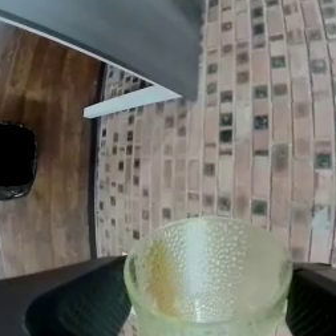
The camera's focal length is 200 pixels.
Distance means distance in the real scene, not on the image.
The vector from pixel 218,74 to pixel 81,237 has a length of 1133 mm.
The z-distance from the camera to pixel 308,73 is 450 mm.
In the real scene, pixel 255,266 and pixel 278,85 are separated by 586 mm, point to point.
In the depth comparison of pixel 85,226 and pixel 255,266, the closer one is pixel 255,266.
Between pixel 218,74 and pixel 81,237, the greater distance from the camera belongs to pixel 81,237.
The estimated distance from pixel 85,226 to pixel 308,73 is 1311 mm.
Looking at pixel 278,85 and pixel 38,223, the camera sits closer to pixel 278,85.
